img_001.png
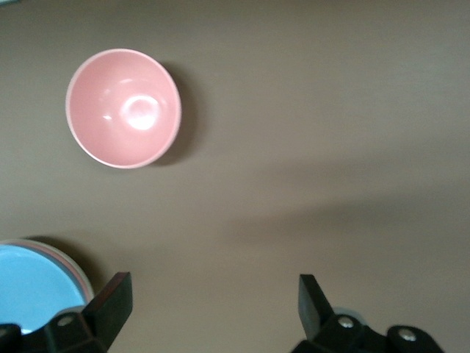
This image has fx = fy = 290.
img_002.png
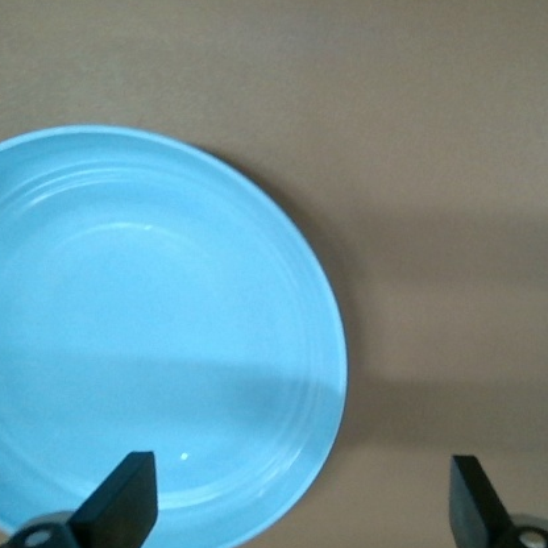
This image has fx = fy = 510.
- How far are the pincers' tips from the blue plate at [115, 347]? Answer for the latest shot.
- around 11.8 centimeters
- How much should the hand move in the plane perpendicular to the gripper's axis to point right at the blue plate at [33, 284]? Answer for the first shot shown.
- 28.3 centimeters to the left, 12.3 centimeters down
